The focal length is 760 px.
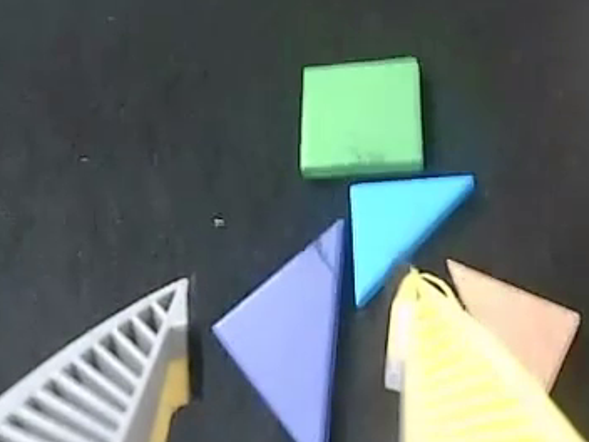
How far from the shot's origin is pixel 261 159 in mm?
234

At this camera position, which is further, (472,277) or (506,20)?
(506,20)

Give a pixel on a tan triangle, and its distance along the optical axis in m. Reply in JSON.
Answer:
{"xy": [519, 330], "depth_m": 0.198}

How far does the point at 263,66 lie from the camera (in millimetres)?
246

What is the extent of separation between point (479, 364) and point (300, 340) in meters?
0.10

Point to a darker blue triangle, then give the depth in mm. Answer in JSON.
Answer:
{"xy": [285, 347], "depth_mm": 204}

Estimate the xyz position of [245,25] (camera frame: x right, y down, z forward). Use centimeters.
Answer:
(-1.7, -6.6, 25.4)

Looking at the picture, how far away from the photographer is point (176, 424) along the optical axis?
21.3 cm

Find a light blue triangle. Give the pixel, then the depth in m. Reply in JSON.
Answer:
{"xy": [399, 225], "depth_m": 0.209}

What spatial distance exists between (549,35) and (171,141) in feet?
0.39

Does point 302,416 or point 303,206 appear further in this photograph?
point 303,206

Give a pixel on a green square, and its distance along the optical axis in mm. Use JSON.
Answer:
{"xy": [360, 116], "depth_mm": 223}

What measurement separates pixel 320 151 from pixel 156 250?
0.191ft

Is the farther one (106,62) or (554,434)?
(106,62)

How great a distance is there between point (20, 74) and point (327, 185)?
12.2 centimetres

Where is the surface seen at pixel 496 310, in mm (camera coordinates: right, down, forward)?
(51, 22, 200)

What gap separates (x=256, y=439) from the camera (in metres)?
0.21

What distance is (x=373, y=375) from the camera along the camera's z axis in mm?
207

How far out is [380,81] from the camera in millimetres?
226

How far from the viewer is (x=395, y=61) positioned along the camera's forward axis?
0.780 ft

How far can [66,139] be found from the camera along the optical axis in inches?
9.87
